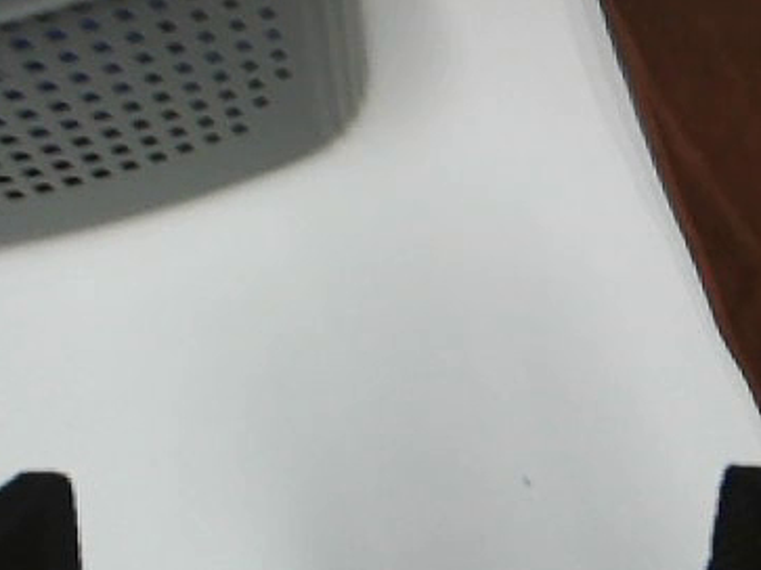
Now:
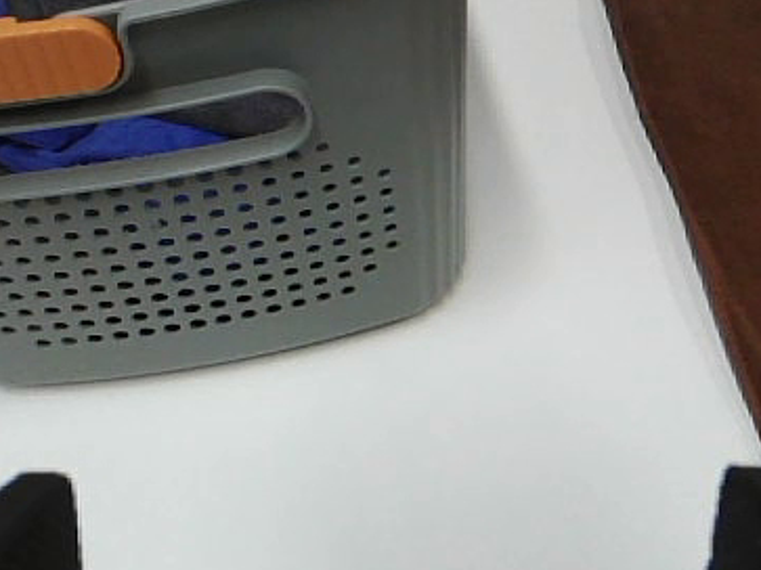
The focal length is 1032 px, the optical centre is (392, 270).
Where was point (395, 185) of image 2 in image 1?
[276, 6]
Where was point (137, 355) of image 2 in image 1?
[9, 221]
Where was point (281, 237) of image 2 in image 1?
[151, 78]
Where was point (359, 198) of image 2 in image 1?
[236, 24]
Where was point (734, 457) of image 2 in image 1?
[665, 276]
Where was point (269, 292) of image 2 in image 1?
[148, 140]
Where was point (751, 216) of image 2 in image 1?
[678, 5]
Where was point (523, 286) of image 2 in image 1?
[433, 104]
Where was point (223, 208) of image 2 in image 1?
[74, 51]
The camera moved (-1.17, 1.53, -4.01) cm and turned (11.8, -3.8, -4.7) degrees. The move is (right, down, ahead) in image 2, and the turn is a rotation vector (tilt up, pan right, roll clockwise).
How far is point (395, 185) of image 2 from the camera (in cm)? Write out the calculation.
Match in image 1: (276, 6)
Lens distortion: small
Without the rotation = (276, 6) rotated by (-11.8, 3.8, 4.7) degrees = (360, 219)
Shift in x = 360 - 395 = -35 px
Pixels from centre = 360 - 392 = -32 px
Depth = (focal length × move right - pixels from centre × move ahead) / shift = (1032 × (-1.17) - (-32) × (-4.01)) / (-35) = (-1207.44 - 128.32) / (-35) = -1335.76 / (-35) = 38.2 cm
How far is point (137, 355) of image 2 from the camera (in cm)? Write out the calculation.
Match in image 1: (9, 221)
Lens distortion: small
Without the rotation = (9, 221) rotated by (-11.8, 3.8, 4.7) degrees = (79, 405)
Shift in x = 79 - 137 = -58 px
Pixels from centre = 79 - 392 = -313 px
Depth = (focal length × move right - pixels from centre × move ahead) / shift = (1032 × (-1.17) - (-313) × (-4.01)) / (-58) = (-1207.44 - 1255.13) / (-58) = -2462.57 / (-58) = 42.5 cm
